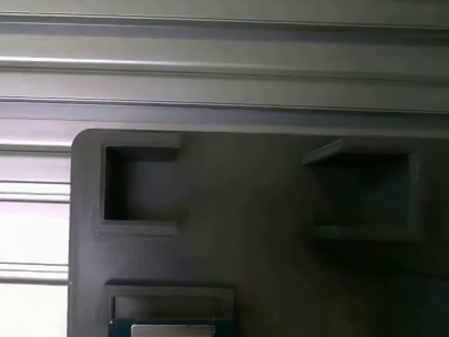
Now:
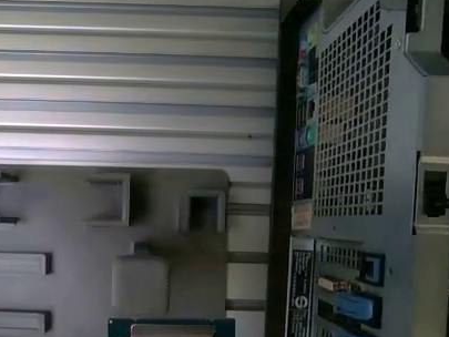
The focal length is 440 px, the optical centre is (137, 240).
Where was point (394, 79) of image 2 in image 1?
out of view
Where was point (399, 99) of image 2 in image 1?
out of view
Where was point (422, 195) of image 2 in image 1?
out of view
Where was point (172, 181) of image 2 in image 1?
[437, 159]
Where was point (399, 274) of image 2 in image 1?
out of view
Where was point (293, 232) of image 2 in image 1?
out of view
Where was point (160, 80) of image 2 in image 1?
out of view
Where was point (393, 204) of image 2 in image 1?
out of view
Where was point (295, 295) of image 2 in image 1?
out of view
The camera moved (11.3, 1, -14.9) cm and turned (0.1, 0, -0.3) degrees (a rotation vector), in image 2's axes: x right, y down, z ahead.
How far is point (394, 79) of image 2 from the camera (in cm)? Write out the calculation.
Same point in image 1: out of view, so can't triangulate
Depth by eye ≈ 20.4 cm
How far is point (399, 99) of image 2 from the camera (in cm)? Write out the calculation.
Same point in image 1: out of view, so can't triangulate
Depth by eye ≈ 19.9 cm
